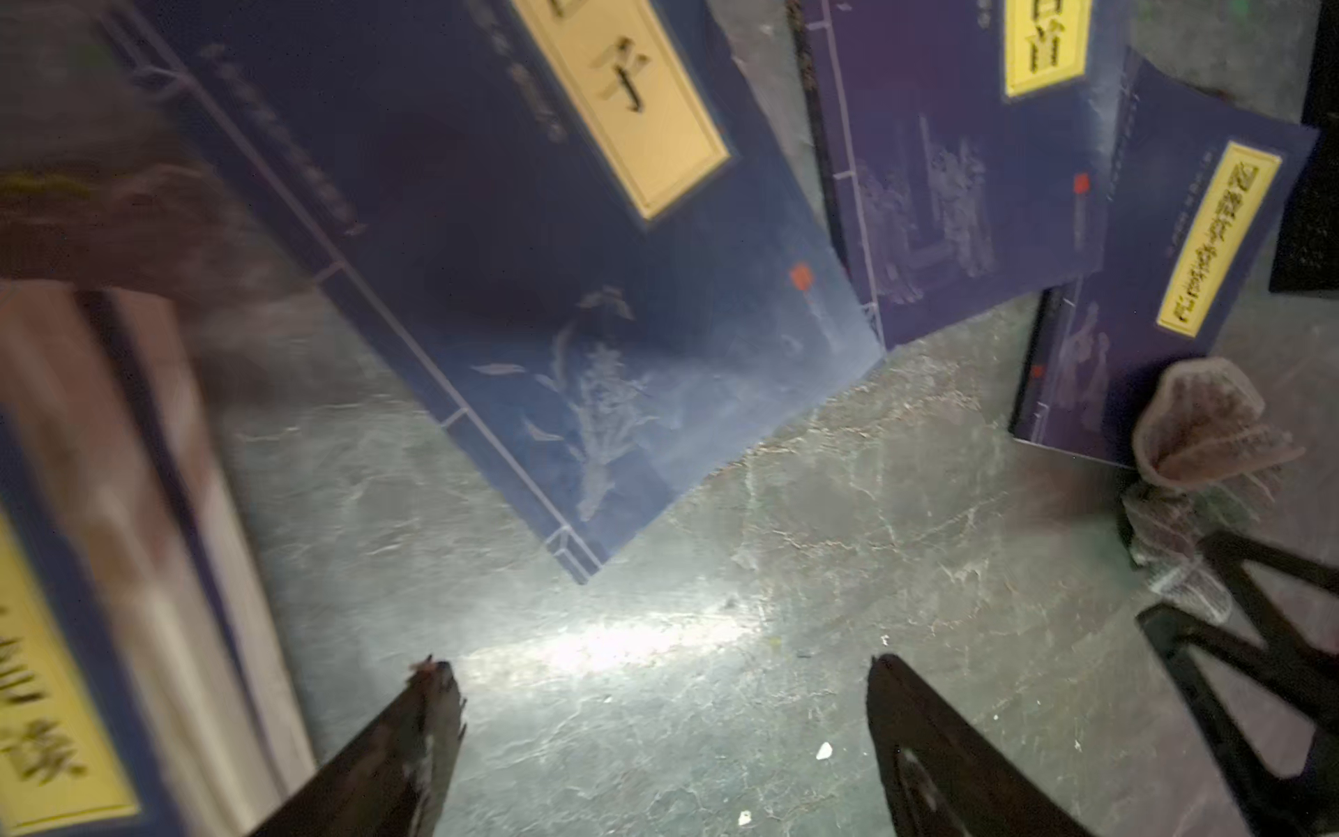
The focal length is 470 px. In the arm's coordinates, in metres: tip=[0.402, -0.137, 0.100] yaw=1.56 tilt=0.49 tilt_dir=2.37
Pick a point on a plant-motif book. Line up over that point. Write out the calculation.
Plant-motif book: pixel (580, 305)
Going straight down, the gripper lands at: (588, 542)
Error right in the picture ≈ -0.003 m
Error up in the picture ≈ 0.076 m
Picture right, in the arm's axes = (cos(yaw), sin(yaw)) = (cos(1.56), sin(1.56)) = (0.011, 1.000)
Picture up, in the arm's axes = (-sin(yaw), cos(yaw)) = (-1.000, 0.011)
Move = error right · picture right + error up · picture up = -0.003 · (0.011, 1.000) + 0.076 · (-1.000, 0.011) = (-0.076, -0.002) m
Target = tip + move = (0.402, -0.137) + (-0.076, -0.002) = (0.326, -0.139) m
Distance to move = √((-0.076)² + (-0.002)²) = 0.076 m
Lined up before moving (within 0.02 m)? 0.076 ≥ 0.02, so no
